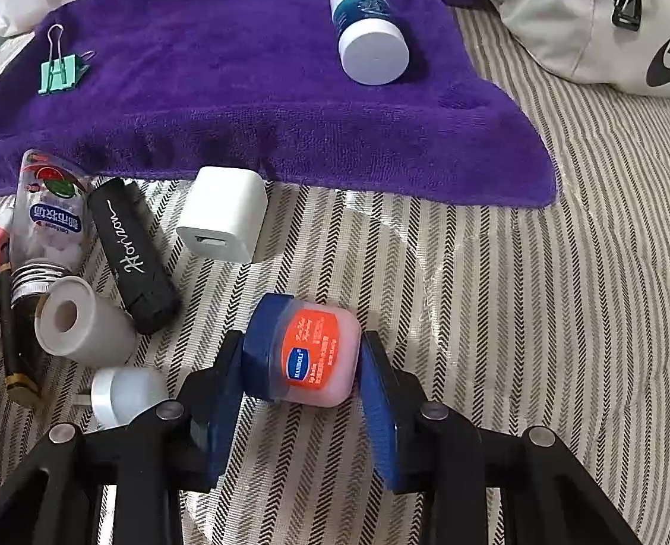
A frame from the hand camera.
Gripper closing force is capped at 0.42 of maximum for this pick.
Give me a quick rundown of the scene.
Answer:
A black two-finger gripper with blue pads is around a small pink jar with a dark blue lid, over striped fabric. A charger cube, a black Horizon-labelled item, a clear bottle and a white roll sit to the left. A purple towel lies across the back with a clip and a white-capped bottle on it, and part of a light bag shows at top right.
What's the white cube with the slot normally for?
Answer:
Charging devices over USB
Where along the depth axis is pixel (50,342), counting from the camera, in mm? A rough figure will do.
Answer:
96
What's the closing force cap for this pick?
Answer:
0.42 of maximum
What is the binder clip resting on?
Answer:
The binder clip is on the purple towel.
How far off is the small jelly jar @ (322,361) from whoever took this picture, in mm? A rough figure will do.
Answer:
108
